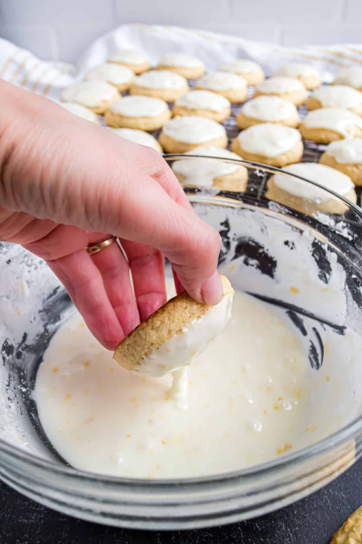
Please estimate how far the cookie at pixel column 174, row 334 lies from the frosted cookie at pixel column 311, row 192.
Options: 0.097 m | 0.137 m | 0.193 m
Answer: 0.137 m
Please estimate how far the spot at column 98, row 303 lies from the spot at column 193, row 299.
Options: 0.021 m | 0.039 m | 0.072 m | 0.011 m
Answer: 0.072 m
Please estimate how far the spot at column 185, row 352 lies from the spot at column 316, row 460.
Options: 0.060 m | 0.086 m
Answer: 0.086 m
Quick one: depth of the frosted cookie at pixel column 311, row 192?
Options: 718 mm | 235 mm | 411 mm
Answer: 411 mm
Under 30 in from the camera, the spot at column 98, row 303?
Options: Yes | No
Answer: Yes
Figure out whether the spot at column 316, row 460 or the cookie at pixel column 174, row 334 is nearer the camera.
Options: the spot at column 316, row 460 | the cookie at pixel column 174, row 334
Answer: the spot at column 316, row 460
